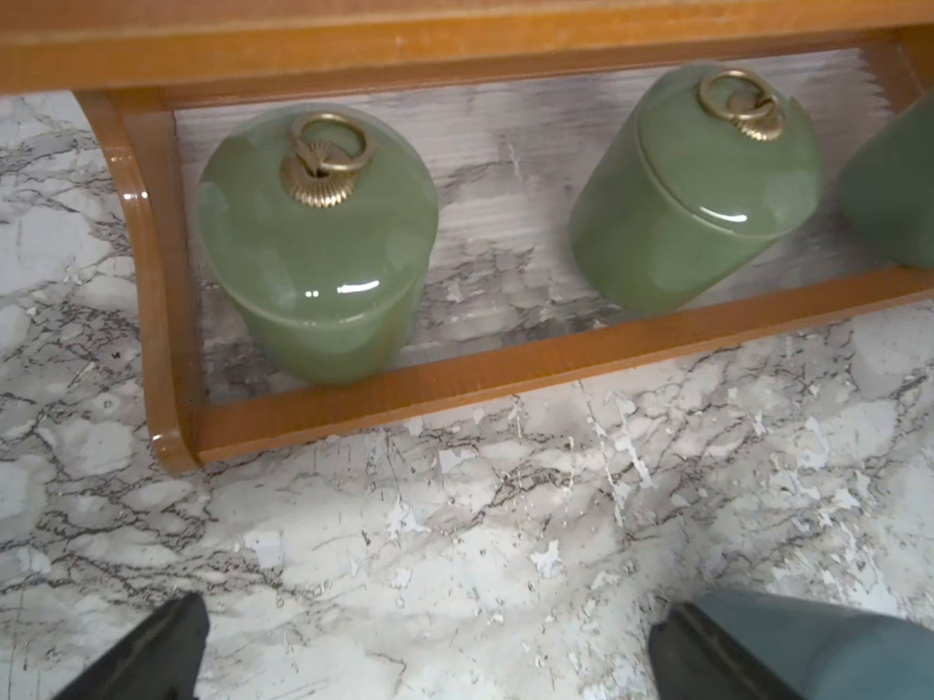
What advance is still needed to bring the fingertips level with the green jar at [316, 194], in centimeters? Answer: 7.7 cm from the fingertips.
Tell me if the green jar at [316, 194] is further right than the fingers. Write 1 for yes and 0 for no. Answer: 0
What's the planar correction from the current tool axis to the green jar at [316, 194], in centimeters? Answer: It's 3.1 cm left and 6.3 cm up in the gripper's frame.
